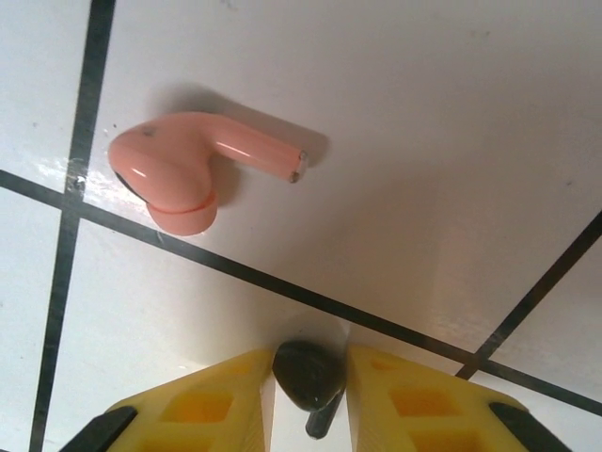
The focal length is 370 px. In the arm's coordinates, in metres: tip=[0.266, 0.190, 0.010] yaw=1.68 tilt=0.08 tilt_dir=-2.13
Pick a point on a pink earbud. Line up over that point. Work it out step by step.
Pink earbud: at (160, 157)
Going straight down, the gripper lands at: (308, 367)
Error right in the image: about -0.022 m
Error up in the image: about 0.056 m
Image right, in the arm's axes = (cos(yaw), sin(yaw)) = (cos(1.68), sin(1.68)) = (-0.109, 0.994)
Image up, in the arm's axes = (-sin(yaw), cos(yaw)) = (-0.994, -0.109)
Move = error right * image right + error up * image up = -0.022 * (-0.109, 0.994) + 0.056 * (-0.994, -0.109) = (-0.053, -0.028) m
Target = tip + move = (0.266, 0.190) + (-0.053, -0.028) = (0.213, 0.162) m
Distance to move = sqrt((-0.053)^2 + (-0.028)^2) = 0.060 m
Lined up before moving (within 0.02 m)? 0.060 >= 0.02, so no
